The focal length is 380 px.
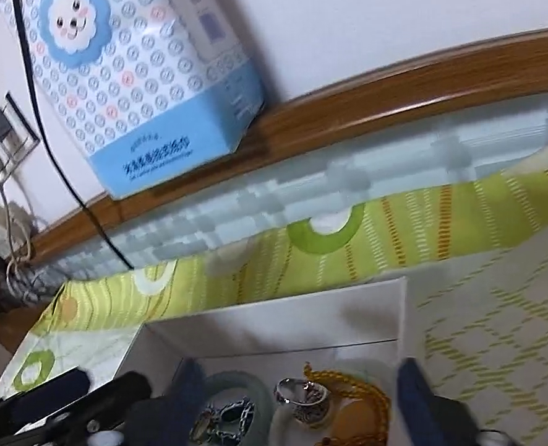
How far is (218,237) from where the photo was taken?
0.445 metres

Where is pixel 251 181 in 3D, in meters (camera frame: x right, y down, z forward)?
(-0.023, -0.042, 0.380)

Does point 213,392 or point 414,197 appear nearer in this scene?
point 213,392

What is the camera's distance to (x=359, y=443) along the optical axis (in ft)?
0.467

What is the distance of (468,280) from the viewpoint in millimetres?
197

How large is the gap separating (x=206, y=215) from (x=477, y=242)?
0.981 ft

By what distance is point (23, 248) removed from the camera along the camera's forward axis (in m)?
0.554

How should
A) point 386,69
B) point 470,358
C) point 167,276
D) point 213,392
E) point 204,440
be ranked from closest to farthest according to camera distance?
point 470,358 < point 204,440 < point 213,392 < point 386,69 < point 167,276

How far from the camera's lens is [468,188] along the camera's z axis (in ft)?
0.803

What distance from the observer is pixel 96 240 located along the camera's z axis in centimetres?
52.1

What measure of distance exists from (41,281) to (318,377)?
60.8cm

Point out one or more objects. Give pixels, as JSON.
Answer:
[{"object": "silver ring", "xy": [303, 402]}]

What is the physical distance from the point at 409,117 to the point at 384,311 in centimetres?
14.3

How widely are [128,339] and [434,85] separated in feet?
1.094

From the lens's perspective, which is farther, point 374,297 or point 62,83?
point 62,83

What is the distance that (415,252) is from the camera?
229 mm

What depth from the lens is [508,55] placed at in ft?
0.652

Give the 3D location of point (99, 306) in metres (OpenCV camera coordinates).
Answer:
(-0.208, 0.092, 0.407)
